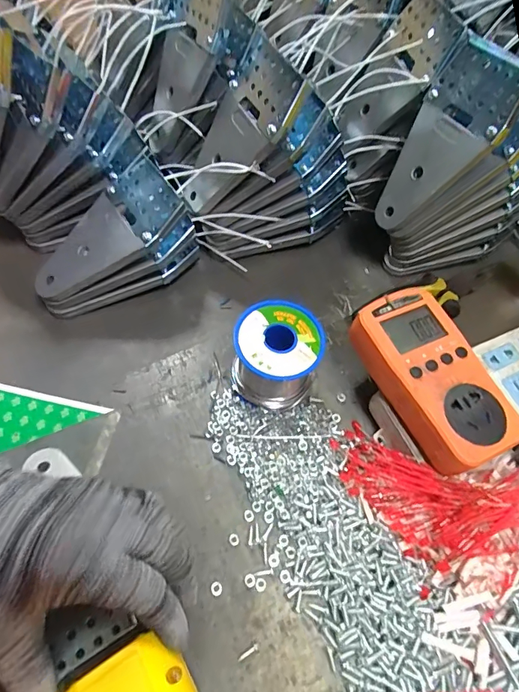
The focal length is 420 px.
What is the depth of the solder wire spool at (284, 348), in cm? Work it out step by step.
Edges: (278, 299), (278, 410)
Real size ~ 8.6 cm
Size in pixels = 410 - 299 = 111 px
Depth = focal length * real size / size in pixels = 420 * 8.6 / 111 = 32.5 cm
